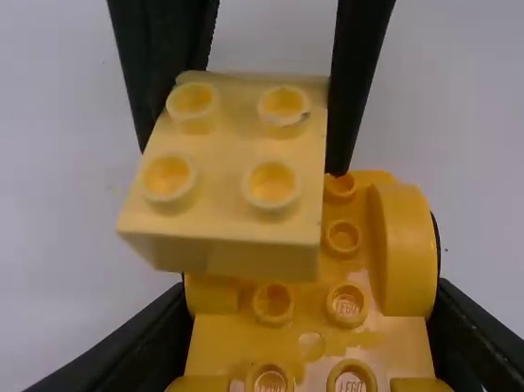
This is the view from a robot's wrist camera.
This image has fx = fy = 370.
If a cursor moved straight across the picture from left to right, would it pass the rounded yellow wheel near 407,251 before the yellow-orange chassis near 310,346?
no

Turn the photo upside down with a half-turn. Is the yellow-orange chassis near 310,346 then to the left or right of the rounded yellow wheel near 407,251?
right

